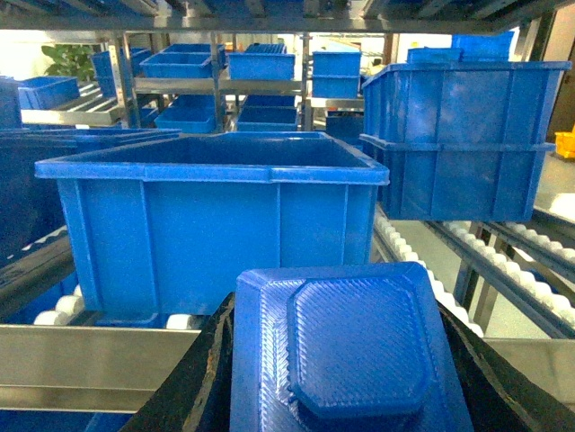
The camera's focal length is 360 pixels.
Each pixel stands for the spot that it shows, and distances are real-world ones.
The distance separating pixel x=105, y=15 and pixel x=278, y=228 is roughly 109.7 centimetres.
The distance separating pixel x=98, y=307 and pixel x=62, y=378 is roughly 7.5 centimetres.
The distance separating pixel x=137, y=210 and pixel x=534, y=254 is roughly 71.8 centimetres.
